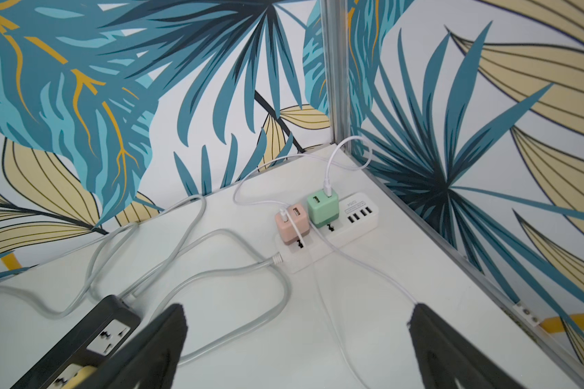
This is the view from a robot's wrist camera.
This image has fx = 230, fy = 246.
Is the white power strip at (358, 219) rightward of where the gripper currently is? Return a boolean. True
Question for the scene: gripper goes 10 in ahead in its facing direction — is the white power strip at (358, 219) still beyond it? Return a boolean. False
